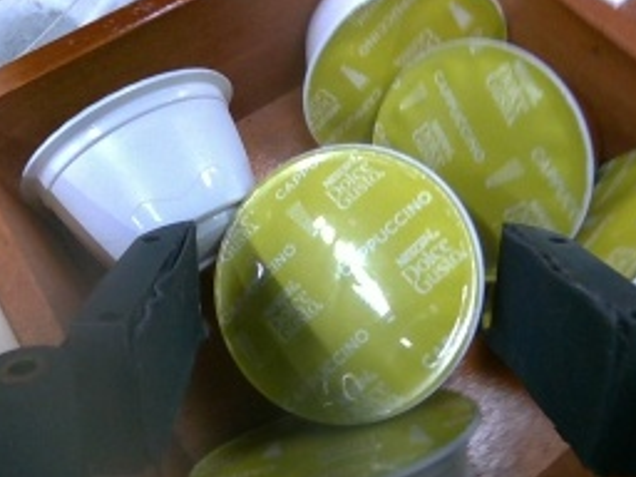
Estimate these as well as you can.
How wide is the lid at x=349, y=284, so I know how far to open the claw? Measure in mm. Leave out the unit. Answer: 52
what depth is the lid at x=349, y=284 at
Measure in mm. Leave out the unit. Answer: 100
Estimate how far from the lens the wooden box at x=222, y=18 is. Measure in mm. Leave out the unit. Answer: 127
